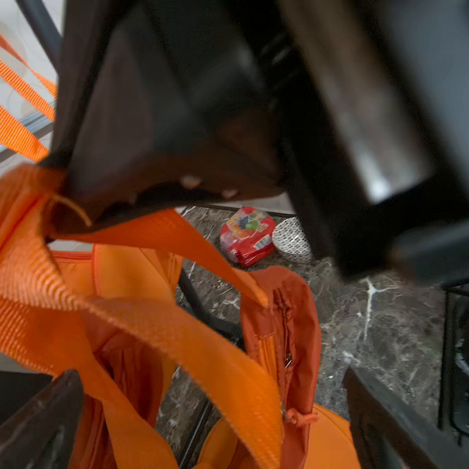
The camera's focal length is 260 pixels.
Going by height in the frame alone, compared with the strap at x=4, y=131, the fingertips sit lower.
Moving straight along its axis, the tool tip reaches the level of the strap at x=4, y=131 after 6 inches.
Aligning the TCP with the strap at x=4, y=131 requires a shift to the left.
